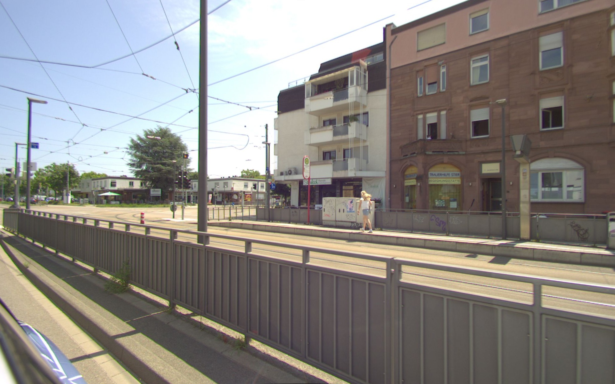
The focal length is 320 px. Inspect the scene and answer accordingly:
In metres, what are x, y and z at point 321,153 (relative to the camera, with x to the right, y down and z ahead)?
(1.74, -3.27, 28.98)

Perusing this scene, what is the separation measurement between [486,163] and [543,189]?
130 inches

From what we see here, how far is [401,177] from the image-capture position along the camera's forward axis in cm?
2388

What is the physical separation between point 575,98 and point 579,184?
4573 mm

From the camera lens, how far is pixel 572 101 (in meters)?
17.5

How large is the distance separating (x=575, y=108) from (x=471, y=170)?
236 inches

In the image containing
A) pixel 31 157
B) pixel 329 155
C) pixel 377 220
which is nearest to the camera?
pixel 31 157

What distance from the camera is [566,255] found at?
834cm

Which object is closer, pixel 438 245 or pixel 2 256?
pixel 2 256

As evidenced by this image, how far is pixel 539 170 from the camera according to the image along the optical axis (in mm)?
22489

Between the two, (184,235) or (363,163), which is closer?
(184,235)

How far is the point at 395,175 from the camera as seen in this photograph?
24.2 meters

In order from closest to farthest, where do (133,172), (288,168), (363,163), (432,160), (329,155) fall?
(432,160)
(363,163)
(329,155)
(288,168)
(133,172)

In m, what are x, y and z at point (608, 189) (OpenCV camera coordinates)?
(15.76, -0.07, 16.47)

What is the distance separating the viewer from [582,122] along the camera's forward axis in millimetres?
17079

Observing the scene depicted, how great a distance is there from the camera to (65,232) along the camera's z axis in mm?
7119

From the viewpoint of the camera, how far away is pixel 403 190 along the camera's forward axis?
2381 cm

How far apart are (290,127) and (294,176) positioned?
5.69 metres

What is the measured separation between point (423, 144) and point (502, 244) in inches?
509

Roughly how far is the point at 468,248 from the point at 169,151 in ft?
252

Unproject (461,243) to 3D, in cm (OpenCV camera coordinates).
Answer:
(497, 160, 999)

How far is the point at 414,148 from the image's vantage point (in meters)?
22.1

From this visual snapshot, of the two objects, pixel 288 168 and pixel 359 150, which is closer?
pixel 359 150
